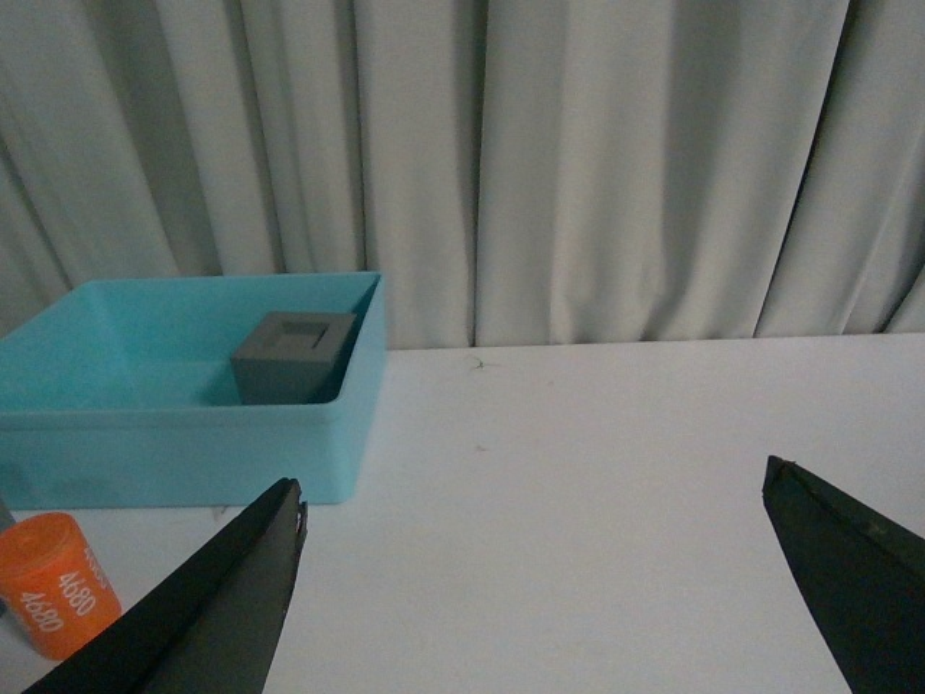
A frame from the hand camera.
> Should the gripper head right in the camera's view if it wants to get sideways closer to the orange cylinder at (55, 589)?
No.
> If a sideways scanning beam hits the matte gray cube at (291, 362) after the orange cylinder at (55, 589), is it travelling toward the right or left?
Right.
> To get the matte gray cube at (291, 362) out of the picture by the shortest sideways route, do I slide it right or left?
Left.
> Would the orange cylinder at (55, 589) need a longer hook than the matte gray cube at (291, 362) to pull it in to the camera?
No.
